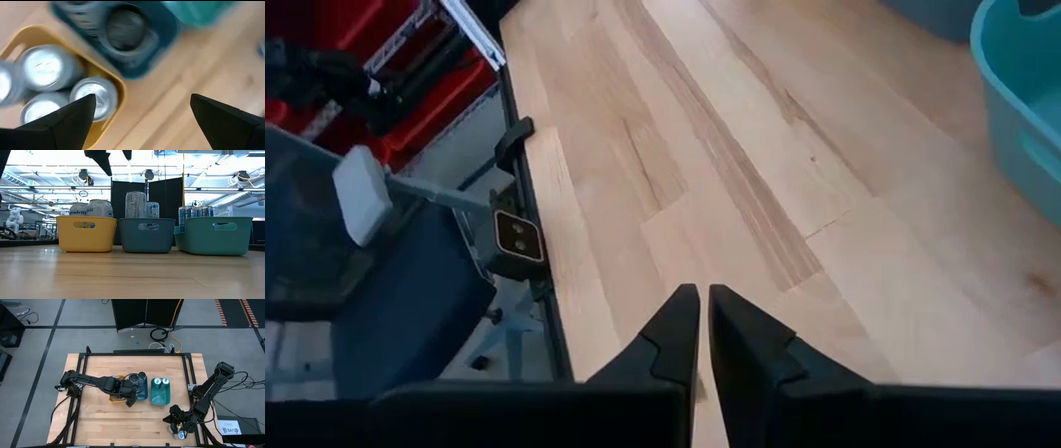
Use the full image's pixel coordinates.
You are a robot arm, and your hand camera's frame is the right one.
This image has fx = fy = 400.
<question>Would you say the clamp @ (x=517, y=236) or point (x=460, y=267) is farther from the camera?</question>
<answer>Point (x=460, y=267).</answer>
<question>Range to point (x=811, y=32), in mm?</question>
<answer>289 millimeters.</answer>
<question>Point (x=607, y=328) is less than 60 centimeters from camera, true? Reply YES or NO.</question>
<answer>YES.</answer>
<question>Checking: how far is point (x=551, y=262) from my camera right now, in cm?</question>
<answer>34.4 centimeters.</answer>
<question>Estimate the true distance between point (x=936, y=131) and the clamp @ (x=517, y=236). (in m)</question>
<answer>0.296 meters.</answer>
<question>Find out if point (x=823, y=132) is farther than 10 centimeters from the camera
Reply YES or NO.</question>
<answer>YES.</answer>
